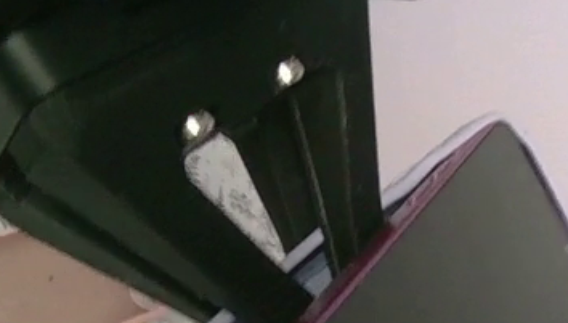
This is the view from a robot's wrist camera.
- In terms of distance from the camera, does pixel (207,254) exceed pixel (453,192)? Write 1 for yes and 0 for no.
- 0
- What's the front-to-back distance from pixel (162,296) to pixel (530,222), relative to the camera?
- Looks like 3.7 cm.
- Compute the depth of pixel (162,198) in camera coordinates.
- About 10.9 cm from the camera.
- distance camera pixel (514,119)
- Close to 51.7 cm.
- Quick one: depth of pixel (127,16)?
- It's 10.7 cm away.
